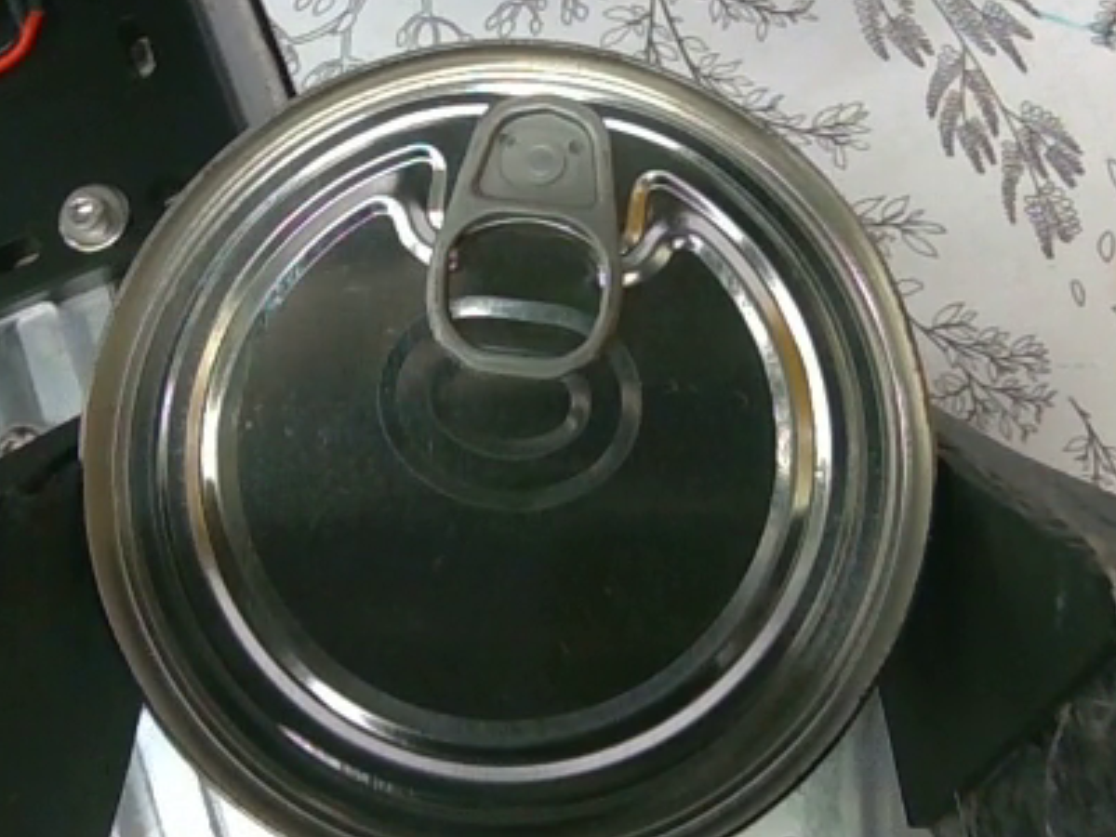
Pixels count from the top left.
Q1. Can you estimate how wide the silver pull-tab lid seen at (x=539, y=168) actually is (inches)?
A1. 0.8 inches

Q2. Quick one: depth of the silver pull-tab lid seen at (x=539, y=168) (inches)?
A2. 4.7 inches

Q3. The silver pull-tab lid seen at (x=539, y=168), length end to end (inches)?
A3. 1.2 inches

